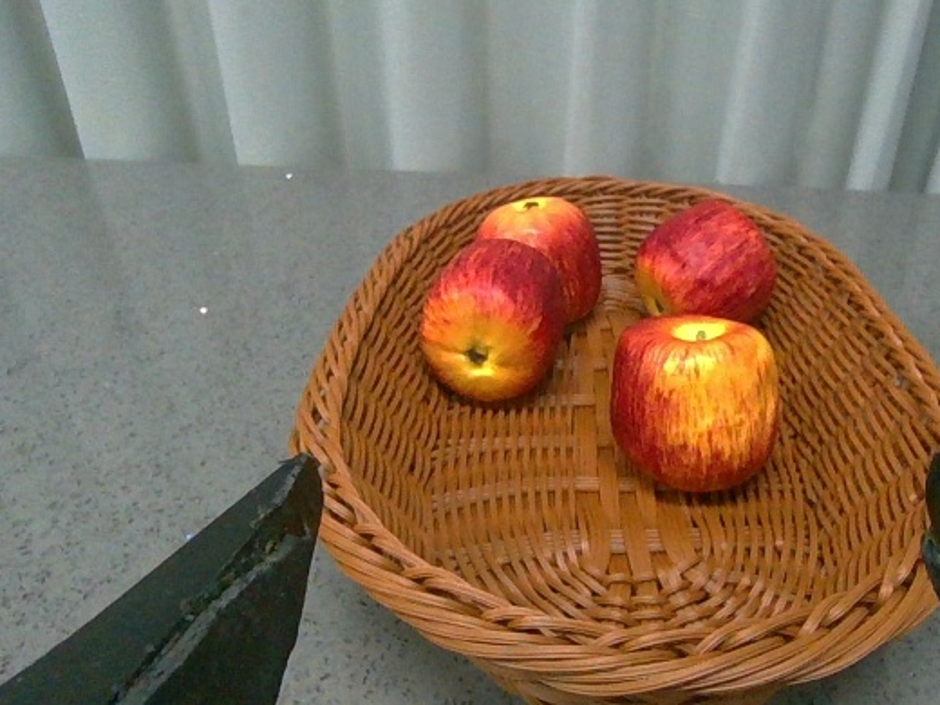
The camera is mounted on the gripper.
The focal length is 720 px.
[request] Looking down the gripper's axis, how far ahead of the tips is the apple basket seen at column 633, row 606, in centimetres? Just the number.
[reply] 8.7
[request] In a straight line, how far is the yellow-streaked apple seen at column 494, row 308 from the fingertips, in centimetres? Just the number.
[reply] 21.3
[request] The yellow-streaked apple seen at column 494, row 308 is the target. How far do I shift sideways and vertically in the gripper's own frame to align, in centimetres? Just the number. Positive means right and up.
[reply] [-3.1, -8.4]
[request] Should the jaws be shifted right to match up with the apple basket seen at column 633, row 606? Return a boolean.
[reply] True
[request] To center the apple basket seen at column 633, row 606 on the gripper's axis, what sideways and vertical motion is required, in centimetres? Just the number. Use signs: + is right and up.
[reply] [2.1, -14.2]
